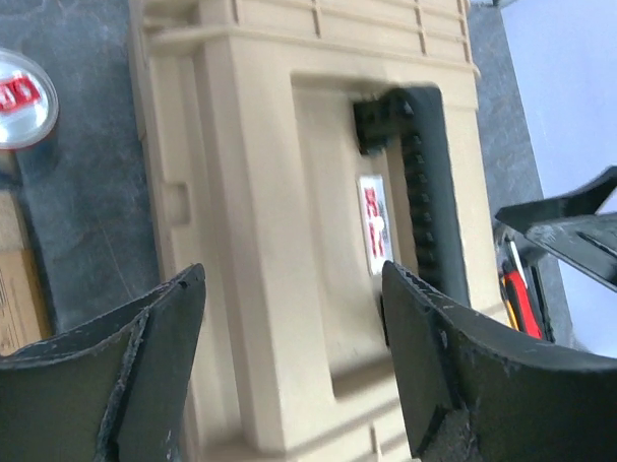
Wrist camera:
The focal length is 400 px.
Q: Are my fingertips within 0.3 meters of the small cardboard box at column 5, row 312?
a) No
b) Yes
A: b
